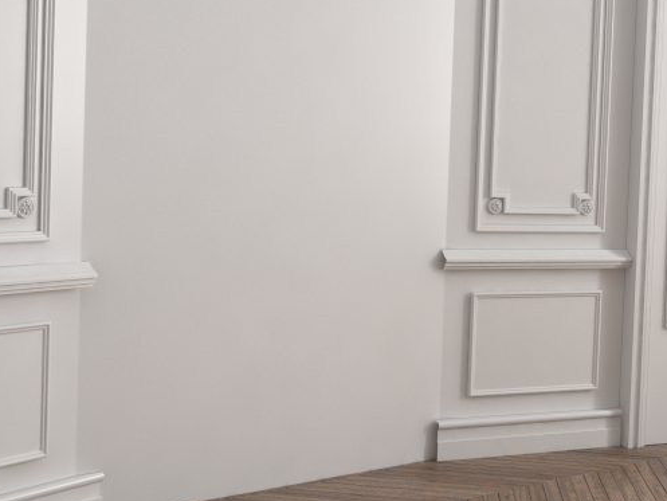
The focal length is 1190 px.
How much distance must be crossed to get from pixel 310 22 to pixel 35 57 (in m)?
1.02

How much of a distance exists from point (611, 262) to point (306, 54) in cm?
157

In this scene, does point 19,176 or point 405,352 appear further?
point 405,352

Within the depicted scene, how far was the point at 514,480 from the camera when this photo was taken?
4358 millimetres

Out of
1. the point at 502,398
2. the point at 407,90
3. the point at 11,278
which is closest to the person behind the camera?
the point at 11,278

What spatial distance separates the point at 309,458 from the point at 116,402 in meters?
0.79

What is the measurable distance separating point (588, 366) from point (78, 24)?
2458 millimetres

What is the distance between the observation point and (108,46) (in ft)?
12.2

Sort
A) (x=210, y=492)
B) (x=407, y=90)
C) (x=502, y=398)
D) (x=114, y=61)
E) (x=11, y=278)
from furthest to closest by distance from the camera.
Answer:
(x=502, y=398), (x=407, y=90), (x=210, y=492), (x=114, y=61), (x=11, y=278)

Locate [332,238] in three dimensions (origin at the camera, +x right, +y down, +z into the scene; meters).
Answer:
(0.00, -0.04, 4.26)

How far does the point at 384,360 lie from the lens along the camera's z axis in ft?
14.6

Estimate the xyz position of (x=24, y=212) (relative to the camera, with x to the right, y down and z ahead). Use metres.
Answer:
(-0.89, -0.11, 3.54)

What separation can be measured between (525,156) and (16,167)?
203 centimetres

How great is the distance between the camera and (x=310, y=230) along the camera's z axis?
13.8ft

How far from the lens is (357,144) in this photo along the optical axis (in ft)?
14.1

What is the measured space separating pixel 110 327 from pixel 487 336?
5.12 feet

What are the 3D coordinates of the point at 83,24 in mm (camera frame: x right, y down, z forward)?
(-755, -687, 3655)

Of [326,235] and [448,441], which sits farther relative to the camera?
[448,441]

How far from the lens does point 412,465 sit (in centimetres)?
454

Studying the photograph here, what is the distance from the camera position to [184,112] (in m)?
3.88

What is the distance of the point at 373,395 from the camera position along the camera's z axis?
4.43 meters

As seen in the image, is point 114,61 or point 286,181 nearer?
point 114,61

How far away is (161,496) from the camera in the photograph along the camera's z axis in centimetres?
397
